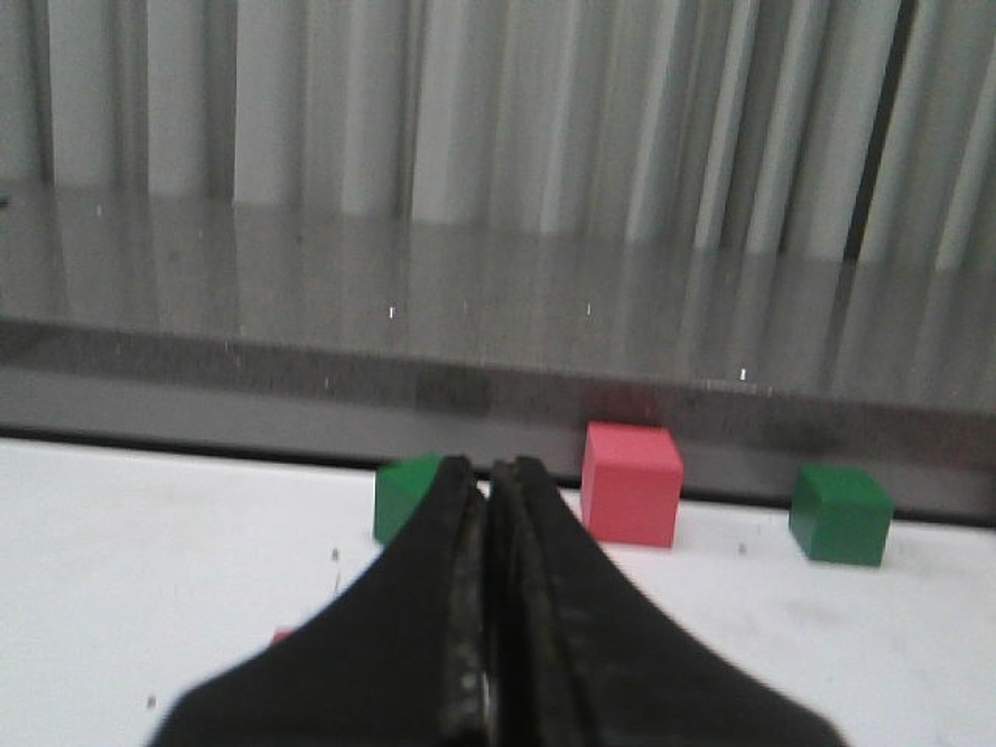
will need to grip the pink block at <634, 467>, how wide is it Approximately 6.6 cm.
